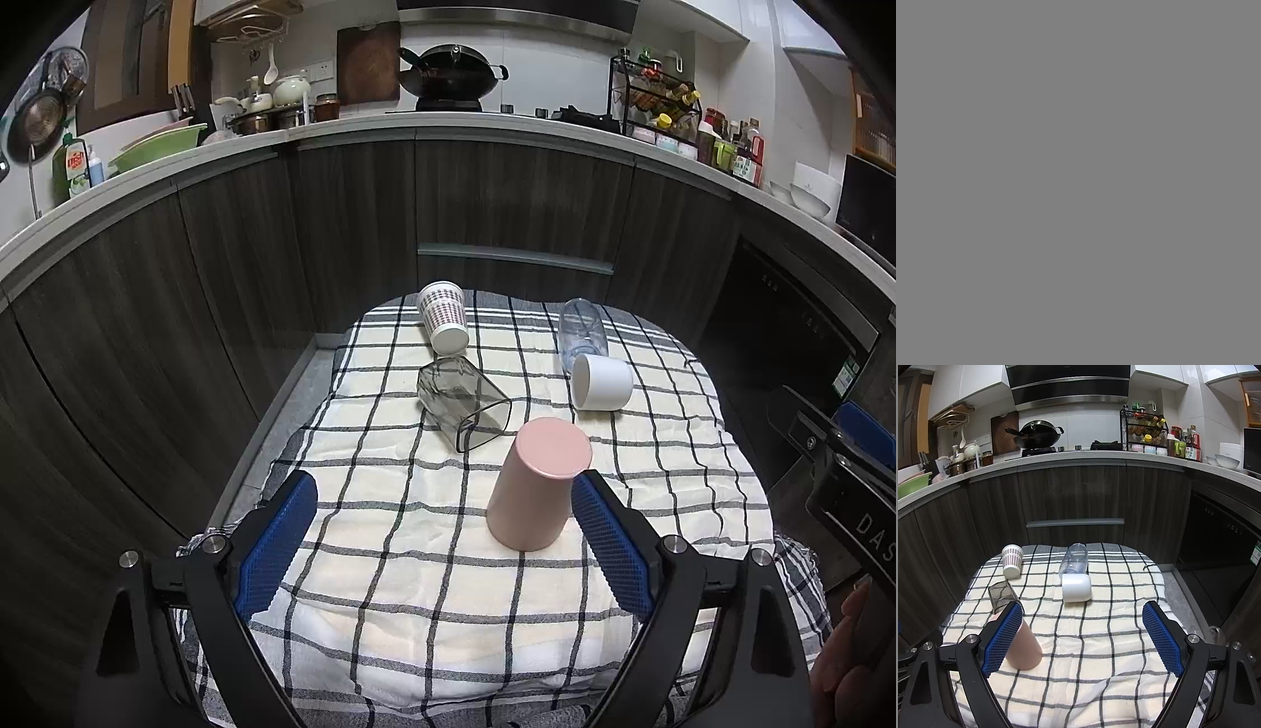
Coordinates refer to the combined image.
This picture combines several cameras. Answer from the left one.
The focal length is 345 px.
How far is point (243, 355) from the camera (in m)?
0.787
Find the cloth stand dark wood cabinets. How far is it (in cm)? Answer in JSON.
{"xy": [504, 207], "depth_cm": 85.6}
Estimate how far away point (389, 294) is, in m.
1.087
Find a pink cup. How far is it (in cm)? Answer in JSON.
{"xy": [539, 493], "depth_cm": 22.5}
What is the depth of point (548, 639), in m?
0.211
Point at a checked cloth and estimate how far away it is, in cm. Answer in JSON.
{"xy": [393, 559], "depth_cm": 26.9}
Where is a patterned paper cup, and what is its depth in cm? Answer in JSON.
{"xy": [444, 324], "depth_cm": 45.5}
